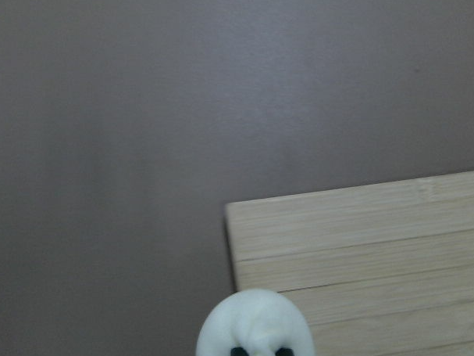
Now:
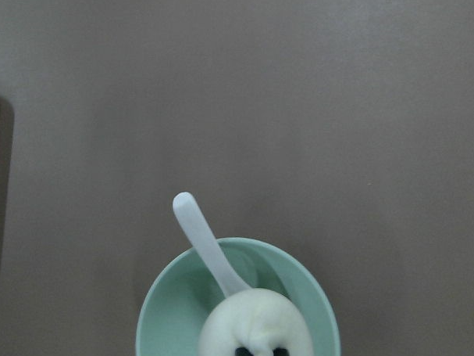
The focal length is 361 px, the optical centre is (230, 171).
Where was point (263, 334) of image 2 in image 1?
moved
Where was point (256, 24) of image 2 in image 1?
out of view
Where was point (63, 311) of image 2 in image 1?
out of view
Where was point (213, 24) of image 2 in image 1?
out of view
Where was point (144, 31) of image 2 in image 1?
out of view
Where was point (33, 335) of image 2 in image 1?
out of view
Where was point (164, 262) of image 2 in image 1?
out of view
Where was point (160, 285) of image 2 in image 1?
out of view
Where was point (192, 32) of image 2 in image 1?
out of view
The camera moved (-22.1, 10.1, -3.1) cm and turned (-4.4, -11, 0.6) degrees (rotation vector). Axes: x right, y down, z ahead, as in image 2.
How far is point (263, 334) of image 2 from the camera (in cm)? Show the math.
Match in image 1: it moved, so can't triangulate
Depth by eye ≈ 15.5 cm
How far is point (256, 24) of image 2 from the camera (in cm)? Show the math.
Match in image 1: out of view, so can't triangulate
Depth by eye ≈ 35.7 cm
